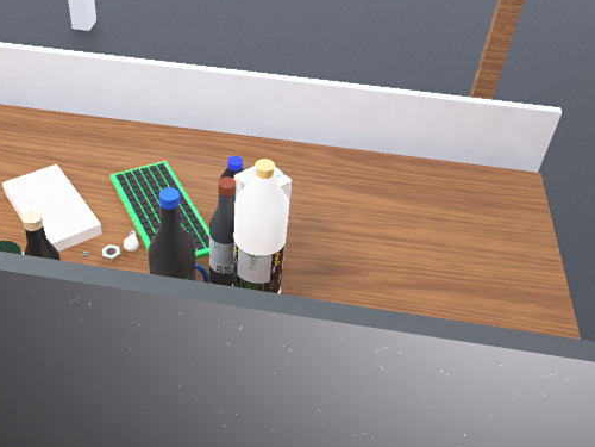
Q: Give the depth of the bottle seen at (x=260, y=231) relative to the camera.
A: Approximately 1.12 metres
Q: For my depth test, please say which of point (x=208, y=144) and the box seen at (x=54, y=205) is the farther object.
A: Point (x=208, y=144)
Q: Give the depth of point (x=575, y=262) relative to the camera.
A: Approximately 2.49 metres
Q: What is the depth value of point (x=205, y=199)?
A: Approximately 1.48 metres
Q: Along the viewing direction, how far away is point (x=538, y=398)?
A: Approximately 0.58 metres
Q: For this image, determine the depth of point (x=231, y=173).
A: Approximately 1.35 metres
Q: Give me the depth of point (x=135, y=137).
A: Approximately 1.62 metres
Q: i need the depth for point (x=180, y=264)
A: Approximately 1.08 metres
